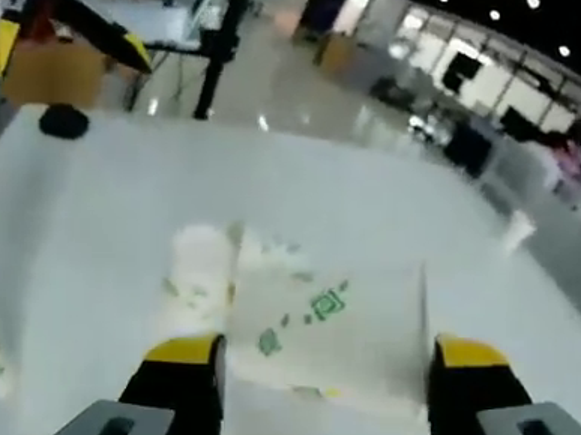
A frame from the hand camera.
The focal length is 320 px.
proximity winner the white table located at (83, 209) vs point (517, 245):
The white table located at (83, 209).
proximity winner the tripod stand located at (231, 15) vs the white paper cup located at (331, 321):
The white paper cup.
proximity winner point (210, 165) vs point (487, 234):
Point (210, 165).
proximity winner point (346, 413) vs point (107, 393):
Point (107, 393).
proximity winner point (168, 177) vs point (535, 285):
Point (168, 177).
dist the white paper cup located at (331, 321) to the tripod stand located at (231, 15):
26.3 inches.
